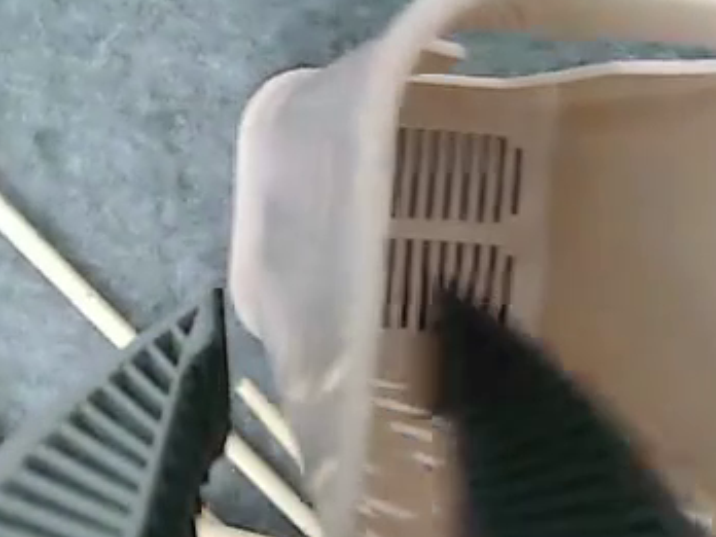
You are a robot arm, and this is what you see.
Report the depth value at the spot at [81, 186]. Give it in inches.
The spot at [81, 186] sits about 9.2in away.

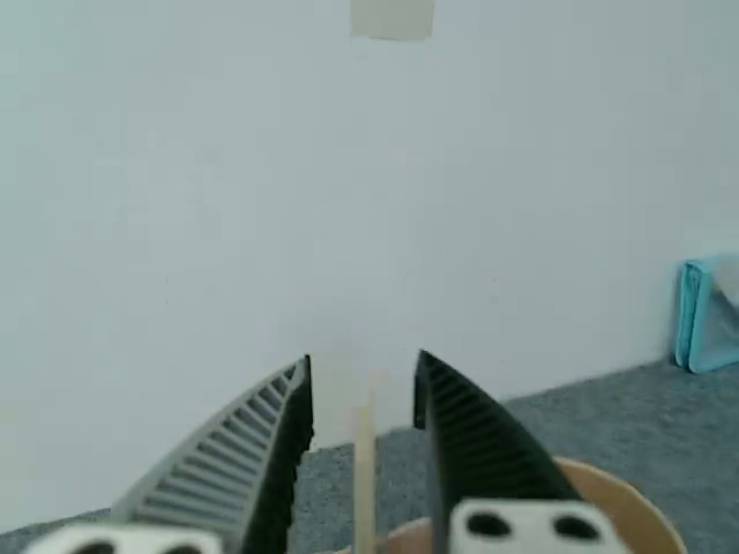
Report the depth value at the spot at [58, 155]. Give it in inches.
The spot at [58, 155] sits about 11.7in away.

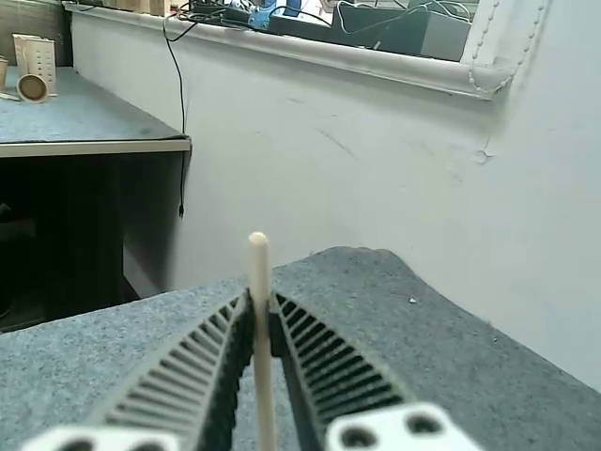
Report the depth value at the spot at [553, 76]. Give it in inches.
The spot at [553, 76] sits about 16.3in away.

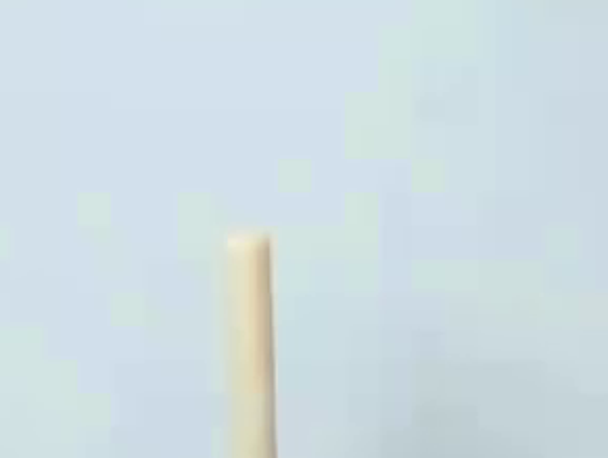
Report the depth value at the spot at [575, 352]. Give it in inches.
The spot at [575, 352] sits about 17.8in away.

